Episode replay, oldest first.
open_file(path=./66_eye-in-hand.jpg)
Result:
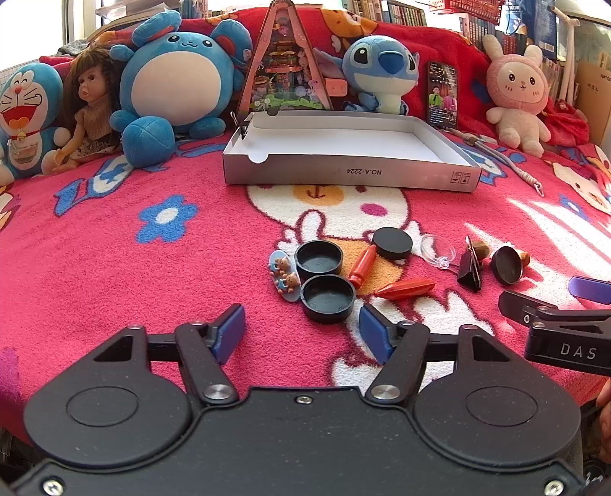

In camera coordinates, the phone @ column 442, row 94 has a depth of 52.5 centimetres.
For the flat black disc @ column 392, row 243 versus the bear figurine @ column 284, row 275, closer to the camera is the bear figurine.
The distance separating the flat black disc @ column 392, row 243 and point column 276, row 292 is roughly 9.8 centimetres.
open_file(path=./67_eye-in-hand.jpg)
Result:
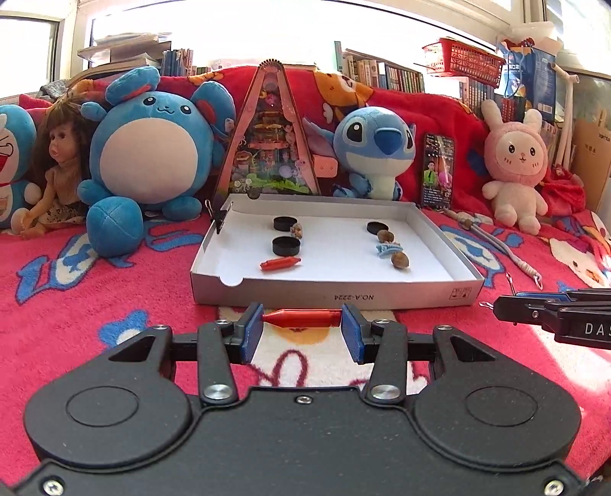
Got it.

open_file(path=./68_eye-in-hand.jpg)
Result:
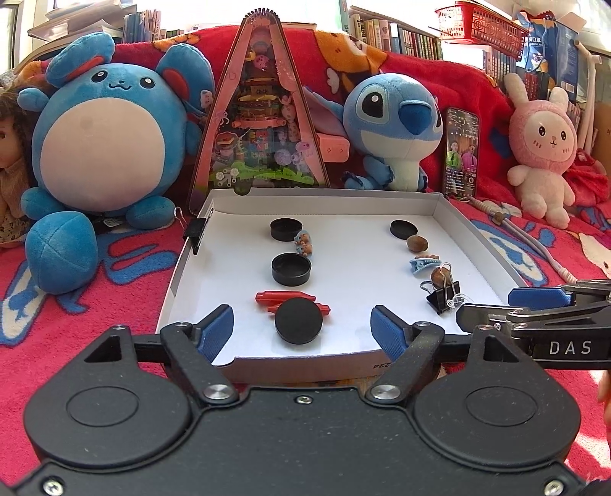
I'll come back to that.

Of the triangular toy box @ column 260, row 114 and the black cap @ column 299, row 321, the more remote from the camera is the triangular toy box.
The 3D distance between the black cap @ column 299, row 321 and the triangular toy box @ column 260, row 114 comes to 23.5 centimetres.
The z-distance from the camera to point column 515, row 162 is 45.9 centimetres.
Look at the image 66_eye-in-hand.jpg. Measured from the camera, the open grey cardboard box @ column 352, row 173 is 29.0 centimetres away.
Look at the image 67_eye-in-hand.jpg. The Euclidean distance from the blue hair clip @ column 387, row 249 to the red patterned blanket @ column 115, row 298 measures 32.5 centimetres.
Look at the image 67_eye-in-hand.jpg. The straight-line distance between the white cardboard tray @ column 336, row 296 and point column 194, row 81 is 41.0 centimetres.
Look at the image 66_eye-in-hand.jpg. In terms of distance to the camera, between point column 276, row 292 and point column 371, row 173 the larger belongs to point column 371, row 173.
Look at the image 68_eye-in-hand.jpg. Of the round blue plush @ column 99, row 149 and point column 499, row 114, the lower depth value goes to the round blue plush @ column 99, row 149.
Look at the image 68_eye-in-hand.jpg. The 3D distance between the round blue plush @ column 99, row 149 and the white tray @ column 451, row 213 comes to 40.9 centimetres.
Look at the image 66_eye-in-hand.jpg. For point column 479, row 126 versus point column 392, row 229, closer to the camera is point column 392, row 229.
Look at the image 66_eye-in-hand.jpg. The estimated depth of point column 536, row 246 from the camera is 22.8 centimetres.
